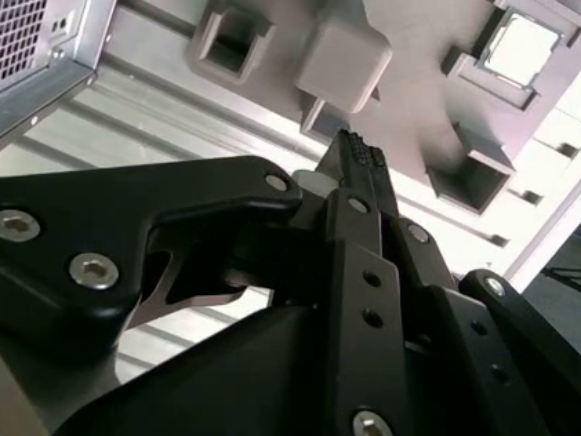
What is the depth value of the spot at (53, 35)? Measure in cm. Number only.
29.2
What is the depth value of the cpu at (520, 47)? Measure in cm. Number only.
30.4
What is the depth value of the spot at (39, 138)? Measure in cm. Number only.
37.5
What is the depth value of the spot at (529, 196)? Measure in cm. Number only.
37.6
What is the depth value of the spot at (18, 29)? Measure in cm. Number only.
24.8
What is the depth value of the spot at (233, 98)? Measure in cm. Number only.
35.2
